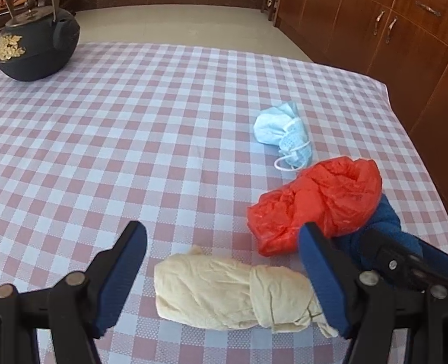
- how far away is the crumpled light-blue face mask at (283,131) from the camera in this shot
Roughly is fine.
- 24 centimetres.
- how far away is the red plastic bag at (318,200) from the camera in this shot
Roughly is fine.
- 16 centimetres.
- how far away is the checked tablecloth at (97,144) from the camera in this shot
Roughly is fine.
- 24 centimetres.
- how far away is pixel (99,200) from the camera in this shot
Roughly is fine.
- 20 centimetres.
